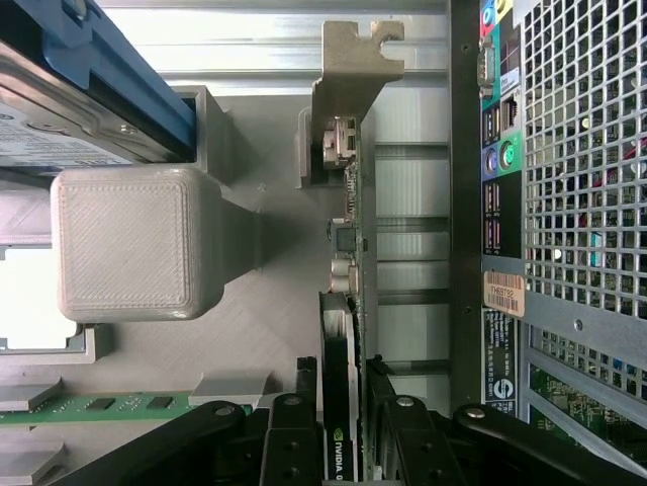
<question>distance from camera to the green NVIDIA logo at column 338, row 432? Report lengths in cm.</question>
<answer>Roughly 13.6 cm.</answer>
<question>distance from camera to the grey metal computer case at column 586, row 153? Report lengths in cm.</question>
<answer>Roughly 12.6 cm.</answer>
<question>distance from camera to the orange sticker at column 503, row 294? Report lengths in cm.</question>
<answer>Roughly 18.2 cm.</answer>
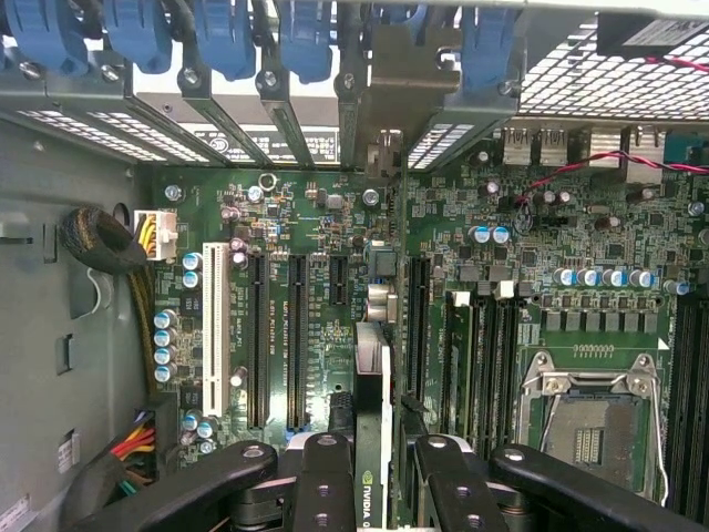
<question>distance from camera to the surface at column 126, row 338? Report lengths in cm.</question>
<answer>Roughly 21.1 cm.</answer>
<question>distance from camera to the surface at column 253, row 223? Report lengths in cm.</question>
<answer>Roughly 22.2 cm.</answer>
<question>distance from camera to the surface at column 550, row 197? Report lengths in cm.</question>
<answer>Roughly 21.2 cm.</answer>
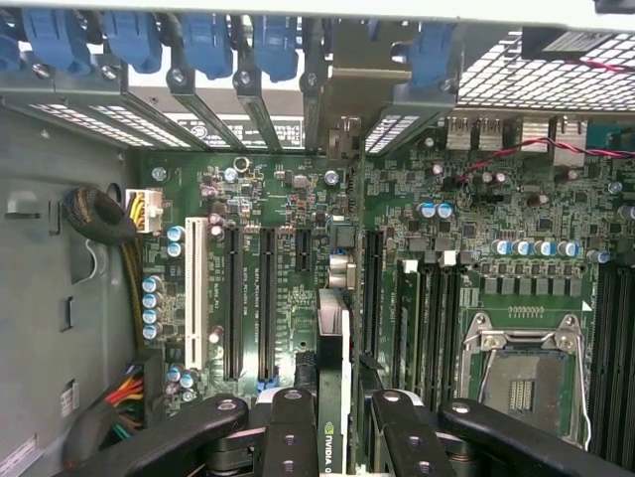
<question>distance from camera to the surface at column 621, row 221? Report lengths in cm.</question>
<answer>Roughly 23.5 cm.</answer>
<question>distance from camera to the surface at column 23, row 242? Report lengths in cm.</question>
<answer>Roughly 14.4 cm.</answer>
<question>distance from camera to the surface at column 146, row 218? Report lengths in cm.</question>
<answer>Roughly 20.4 cm.</answer>
